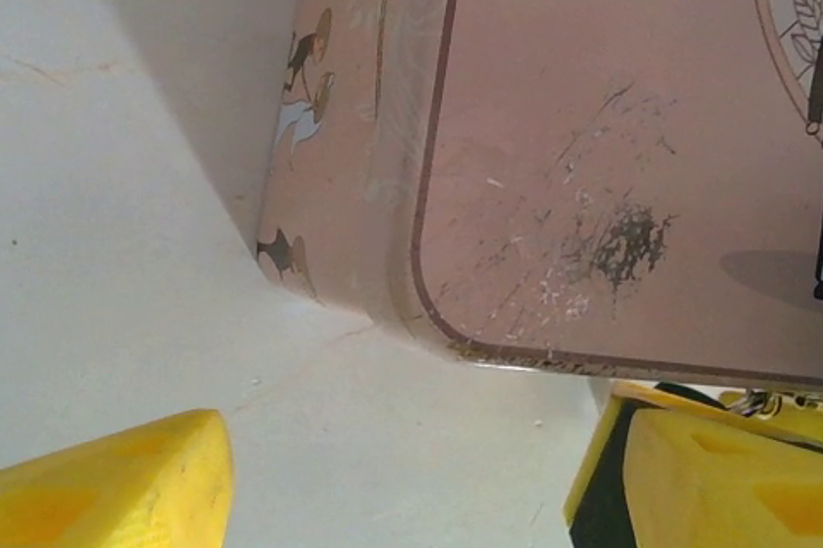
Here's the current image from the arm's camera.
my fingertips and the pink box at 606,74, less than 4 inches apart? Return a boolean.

True

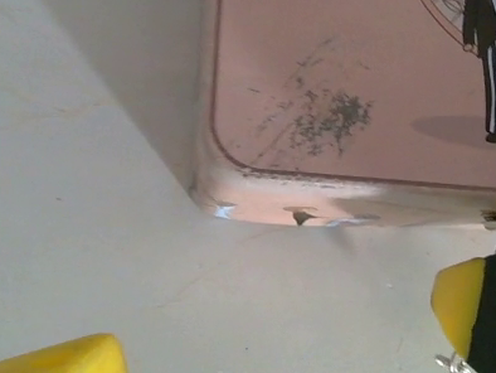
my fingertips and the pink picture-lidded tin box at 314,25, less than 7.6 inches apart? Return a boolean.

True

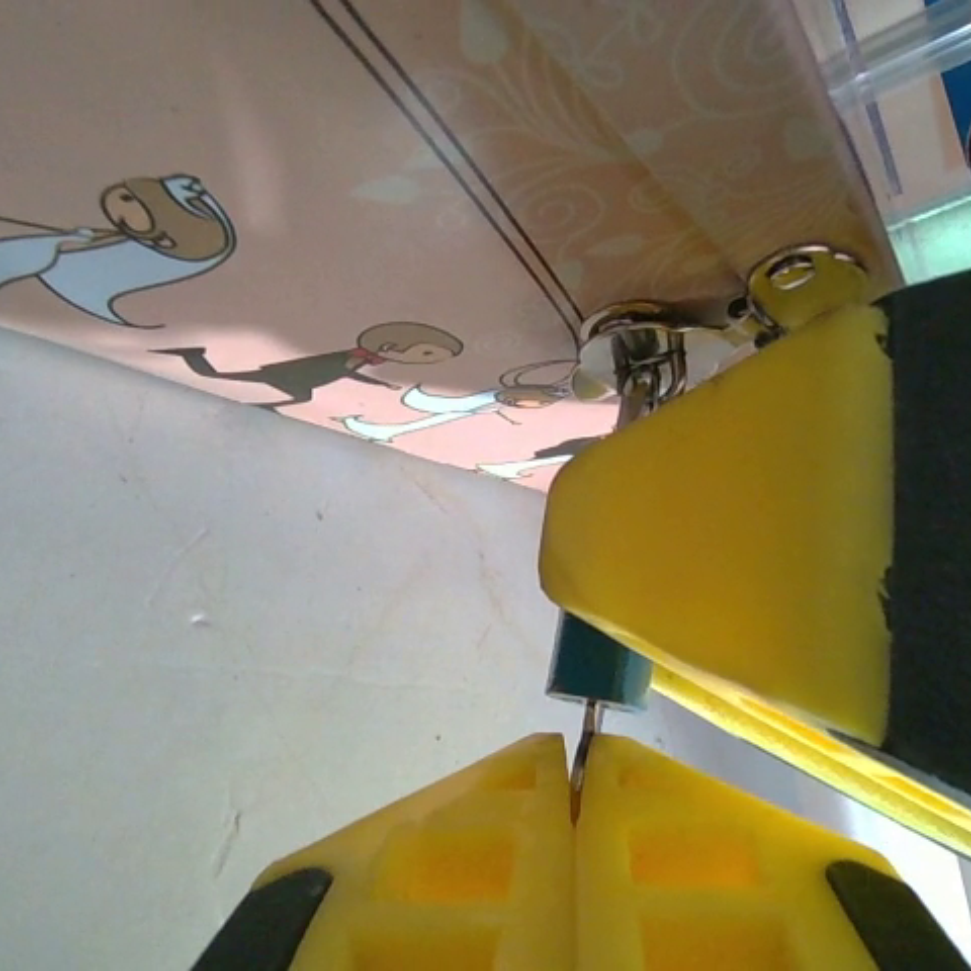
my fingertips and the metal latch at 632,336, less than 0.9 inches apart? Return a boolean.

False

